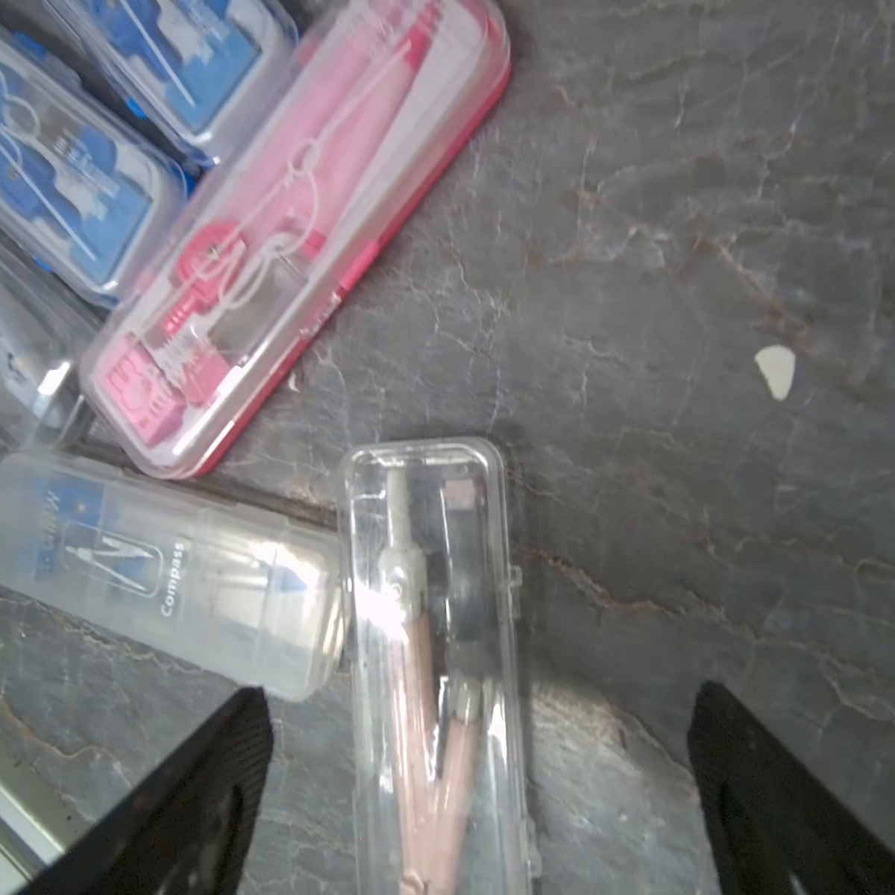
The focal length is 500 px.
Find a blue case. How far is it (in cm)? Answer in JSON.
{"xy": [83, 194], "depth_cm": 16.5}
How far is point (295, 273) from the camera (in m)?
0.143
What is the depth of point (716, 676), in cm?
12.7
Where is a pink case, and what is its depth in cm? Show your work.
Location: (283, 231)
Edge pixels: (232, 169), (364, 271)
Apparent size = sqrt((364 - 232)^2 + (271 - 169)^2) = 167 px
Actual size: about 5.1 cm
Depth = focal length * actual size / apparent size = 500 * 5.1 / 167 = 15.3 cm
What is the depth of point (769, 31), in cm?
12.6
